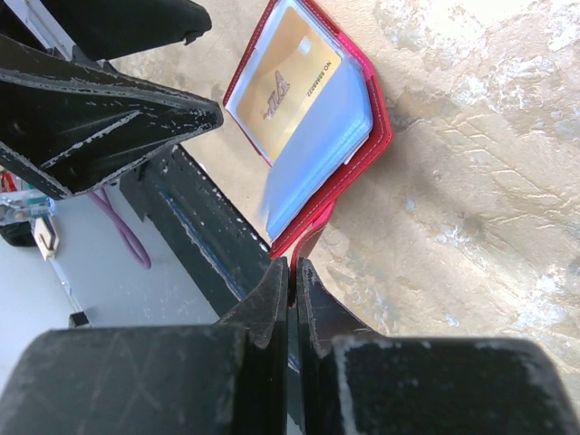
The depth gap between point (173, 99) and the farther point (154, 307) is 306 millimetres.
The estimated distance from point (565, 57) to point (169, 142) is 175 millimetres.
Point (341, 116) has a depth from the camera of 172 millimetres.
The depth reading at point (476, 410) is 29 millimetres.
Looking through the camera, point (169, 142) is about 170 millimetres away.
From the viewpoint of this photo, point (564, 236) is 156 millimetres away.
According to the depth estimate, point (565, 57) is 143 millimetres from the camera.
